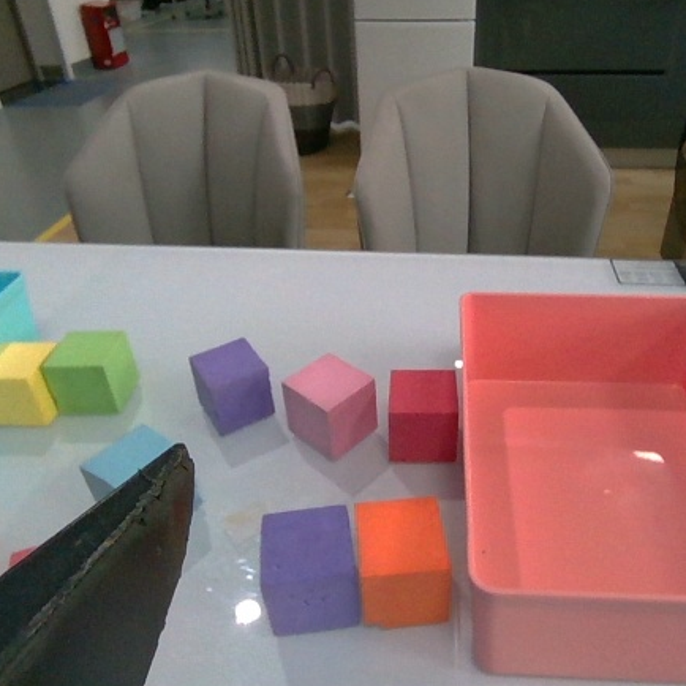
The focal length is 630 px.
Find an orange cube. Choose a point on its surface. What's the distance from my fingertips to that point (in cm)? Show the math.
Where the fingertips would meet: pixel (451, 472), depth ≈ 10.0 cm
Orange cube: pixel (399, 533), depth ≈ 42.4 cm
Forward = object depth - fingertip depth = 42.4 - 10.0 = 32.4 cm
Right of the fingertips ≈ -1.0 cm
Down from the fingertips ≈ 11.4 cm
Straight-line distance = sqrt(forward^2 + right^2 + down^2) = sqrt(32.4^2 + (-1.0)^2 + 11.4^2) = 34.4 cm
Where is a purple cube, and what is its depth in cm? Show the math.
Position in the image: (309, 557)
Edge pixels: (300, 511), (316, 632)
Size in pixels = sqrt((316 - 300)^2 + (632 - 511)^2) = 122 px
Actual size ≈ 8.2 cm
Depth = focal length * actual size / size in pixels = 630 * 8.2 / 122 = 42.3 cm
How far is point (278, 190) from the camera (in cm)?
112.5
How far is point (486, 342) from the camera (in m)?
0.629
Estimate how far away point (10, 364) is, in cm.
59.0
